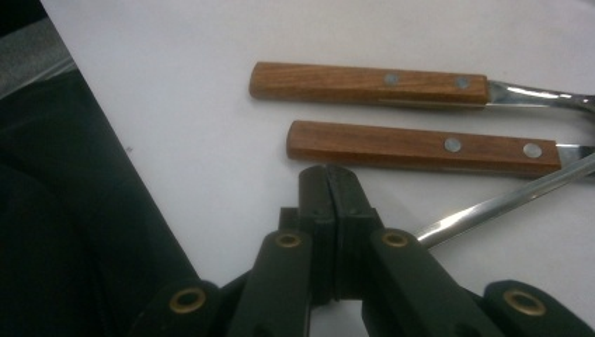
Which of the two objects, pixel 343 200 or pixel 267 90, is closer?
pixel 343 200

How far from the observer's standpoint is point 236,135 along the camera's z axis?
138 mm

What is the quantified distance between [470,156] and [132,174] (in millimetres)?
141

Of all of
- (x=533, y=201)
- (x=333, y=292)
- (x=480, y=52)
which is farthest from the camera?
(x=480, y=52)

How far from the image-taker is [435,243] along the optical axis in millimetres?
109

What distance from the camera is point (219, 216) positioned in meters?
0.123

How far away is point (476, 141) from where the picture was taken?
0.368 ft

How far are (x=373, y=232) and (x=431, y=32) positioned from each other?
0.122 metres

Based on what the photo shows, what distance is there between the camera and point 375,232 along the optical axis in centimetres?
7.1

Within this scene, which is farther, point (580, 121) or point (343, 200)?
point (580, 121)

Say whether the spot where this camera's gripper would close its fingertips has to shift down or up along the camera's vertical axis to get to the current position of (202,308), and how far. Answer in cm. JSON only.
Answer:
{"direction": "down", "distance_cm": 1.7}

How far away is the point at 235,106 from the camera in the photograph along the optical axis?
145 millimetres

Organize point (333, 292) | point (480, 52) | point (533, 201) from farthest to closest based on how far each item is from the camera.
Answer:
point (480, 52) > point (533, 201) > point (333, 292)

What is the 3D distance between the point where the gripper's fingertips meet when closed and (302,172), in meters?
0.010

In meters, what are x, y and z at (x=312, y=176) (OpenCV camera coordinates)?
(0.005, 0.003, 0.104)

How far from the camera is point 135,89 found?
157 mm

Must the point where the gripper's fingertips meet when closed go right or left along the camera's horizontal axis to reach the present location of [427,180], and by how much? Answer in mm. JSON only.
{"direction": "right", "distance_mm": 42}

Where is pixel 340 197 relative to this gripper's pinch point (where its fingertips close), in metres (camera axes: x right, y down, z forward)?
(0.003, 0.001, -0.030)

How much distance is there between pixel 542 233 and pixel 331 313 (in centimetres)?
8.0

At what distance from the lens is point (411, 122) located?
13.0 centimetres

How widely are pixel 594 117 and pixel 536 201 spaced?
1.81 inches

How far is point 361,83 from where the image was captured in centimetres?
12.6

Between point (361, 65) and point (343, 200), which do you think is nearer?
point (343, 200)

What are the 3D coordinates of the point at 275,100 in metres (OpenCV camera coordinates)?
(-0.010, -0.032, 0.143)

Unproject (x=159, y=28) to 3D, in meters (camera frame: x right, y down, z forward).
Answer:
(-0.079, -0.080, 0.173)

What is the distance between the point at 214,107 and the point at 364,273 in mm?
107

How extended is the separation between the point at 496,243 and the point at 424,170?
0.116 ft
